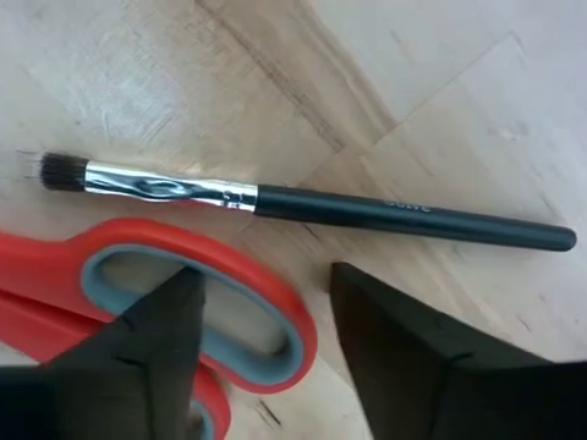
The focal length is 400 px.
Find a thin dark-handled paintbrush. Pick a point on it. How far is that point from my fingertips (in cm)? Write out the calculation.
Where the fingertips would meet: pixel (276, 286), depth ≈ 10.9 cm
Thin dark-handled paintbrush: pixel (362, 209), depth ≈ 9.2 cm
Ahead = object depth − fingertip depth = 9.2 − 10.9 = -1.7 cm
Right of the fingertips ≈ 1.8 cm
Down from the fingertips ≈ -2.1 cm
Total distance = √(ahead² + right² + down²) = √((-1.7)² + 1.8² + (-2.1)²) = 3.2 cm
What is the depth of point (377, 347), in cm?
8.5
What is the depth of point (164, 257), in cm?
9.5
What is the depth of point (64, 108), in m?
0.088
